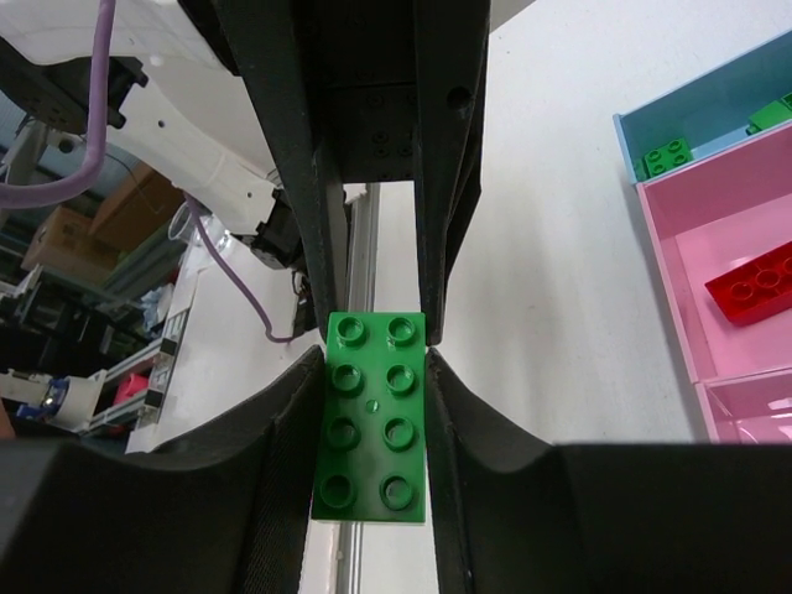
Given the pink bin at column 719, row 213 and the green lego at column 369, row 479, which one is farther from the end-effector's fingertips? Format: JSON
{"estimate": "pink bin"}
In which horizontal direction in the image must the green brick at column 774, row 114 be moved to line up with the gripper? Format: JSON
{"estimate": "left"}
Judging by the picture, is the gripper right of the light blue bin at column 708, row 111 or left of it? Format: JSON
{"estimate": "left"}
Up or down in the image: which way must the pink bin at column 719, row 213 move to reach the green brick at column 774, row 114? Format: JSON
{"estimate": "up"}
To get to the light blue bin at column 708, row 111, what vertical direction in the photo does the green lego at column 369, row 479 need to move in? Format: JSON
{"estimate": "up"}
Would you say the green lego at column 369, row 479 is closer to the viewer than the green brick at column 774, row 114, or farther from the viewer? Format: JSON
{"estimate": "closer"}
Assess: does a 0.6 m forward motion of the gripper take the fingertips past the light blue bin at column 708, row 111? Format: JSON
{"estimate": true}
